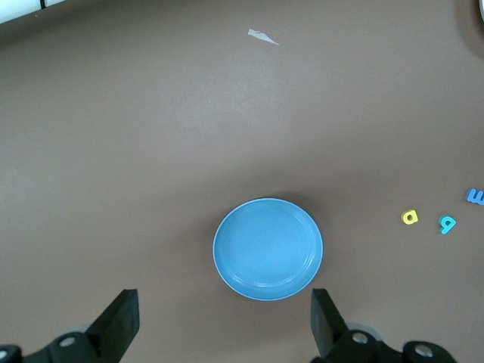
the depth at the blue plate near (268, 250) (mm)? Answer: 543 mm
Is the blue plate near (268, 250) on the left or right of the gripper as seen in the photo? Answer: Right
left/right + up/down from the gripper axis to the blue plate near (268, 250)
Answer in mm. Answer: 55 mm to the right / 93 mm down
